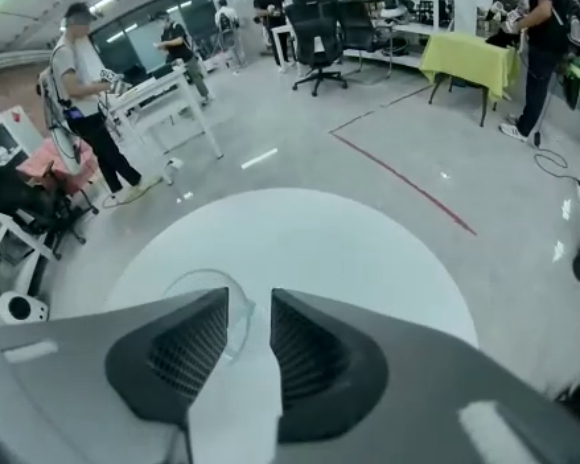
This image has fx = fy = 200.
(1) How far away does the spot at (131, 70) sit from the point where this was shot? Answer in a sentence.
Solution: The spot at (131, 70) lies at roughly 2.278 m from the camera.
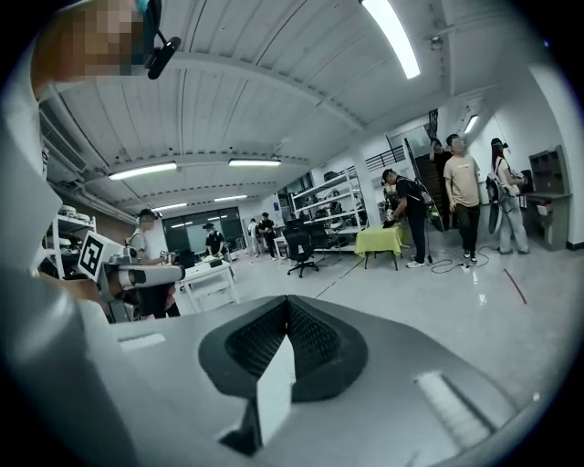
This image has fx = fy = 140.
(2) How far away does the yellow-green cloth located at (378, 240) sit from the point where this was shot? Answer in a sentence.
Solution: The yellow-green cloth located at (378, 240) lies at roughly 1.895 m from the camera.
